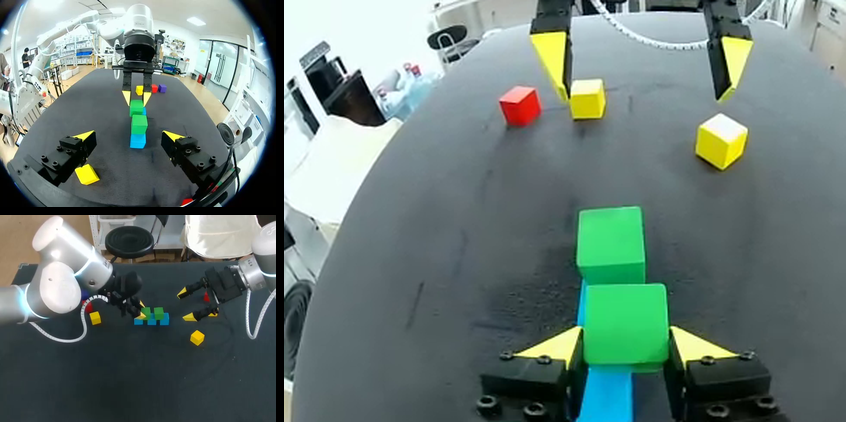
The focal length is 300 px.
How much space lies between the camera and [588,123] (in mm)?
291

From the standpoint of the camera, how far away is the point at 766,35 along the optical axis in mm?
398

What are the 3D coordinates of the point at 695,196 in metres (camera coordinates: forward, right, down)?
(0.209, 0.098, -0.012)

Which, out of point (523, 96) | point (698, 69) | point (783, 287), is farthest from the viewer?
point (698, 69)

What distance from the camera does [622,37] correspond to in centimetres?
43.7

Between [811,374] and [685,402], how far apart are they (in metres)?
0.125

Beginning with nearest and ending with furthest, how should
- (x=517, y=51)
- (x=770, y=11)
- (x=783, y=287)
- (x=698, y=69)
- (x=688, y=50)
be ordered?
(x=783, y=287) < (x=698, y=69) < (x=688, y=50) < (x=517, y=51) < (x=770, y=11)

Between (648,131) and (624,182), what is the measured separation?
6.9cm

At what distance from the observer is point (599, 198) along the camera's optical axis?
22.8 cm

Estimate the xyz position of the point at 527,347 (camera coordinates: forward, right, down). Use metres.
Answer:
(0.169, -0.026, 0.083)

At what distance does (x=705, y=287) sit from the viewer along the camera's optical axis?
16.5 centimetres

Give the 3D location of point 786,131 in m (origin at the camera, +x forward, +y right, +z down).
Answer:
(0.231, 0.220, -0.085)

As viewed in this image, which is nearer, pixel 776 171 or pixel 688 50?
pixel 776 171

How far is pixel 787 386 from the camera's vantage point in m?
0.112

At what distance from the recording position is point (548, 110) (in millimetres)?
322

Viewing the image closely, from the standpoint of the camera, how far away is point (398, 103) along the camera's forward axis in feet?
5.388

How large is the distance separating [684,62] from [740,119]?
14.5cm

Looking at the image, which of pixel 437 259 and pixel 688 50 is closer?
pixel 437 259

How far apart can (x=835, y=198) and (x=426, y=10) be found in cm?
313.8

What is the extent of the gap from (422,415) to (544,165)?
0.228 metres

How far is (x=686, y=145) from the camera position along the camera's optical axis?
243 millimetres

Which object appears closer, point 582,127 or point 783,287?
point 783,287

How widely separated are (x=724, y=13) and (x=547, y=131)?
20.1 cm
